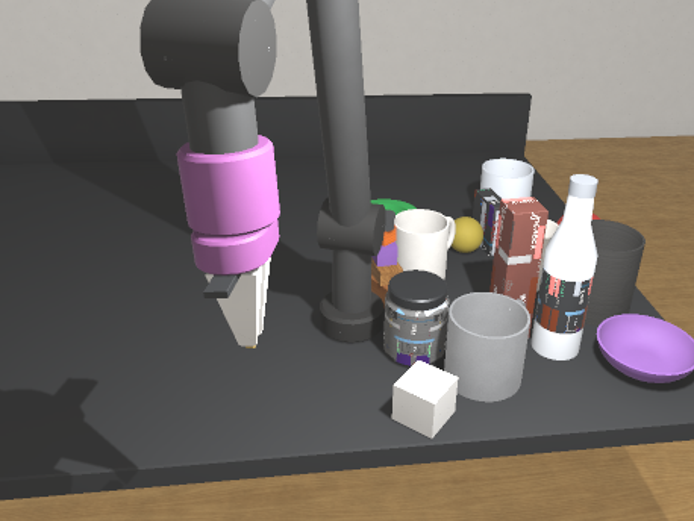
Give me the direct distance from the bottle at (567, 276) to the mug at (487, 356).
Estimated: 13.8 cm.
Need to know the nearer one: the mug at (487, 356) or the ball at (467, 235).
The mug is in front.
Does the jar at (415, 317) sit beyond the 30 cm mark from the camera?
yes
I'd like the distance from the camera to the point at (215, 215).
47.5 cm.
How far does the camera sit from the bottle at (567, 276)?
Roughly 77.3 cm from the viewpoint.
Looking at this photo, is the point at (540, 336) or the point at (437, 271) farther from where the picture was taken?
The point at (437, 271).
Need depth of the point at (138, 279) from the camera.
Its depth is about 99.8 cm.
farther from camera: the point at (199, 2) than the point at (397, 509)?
no
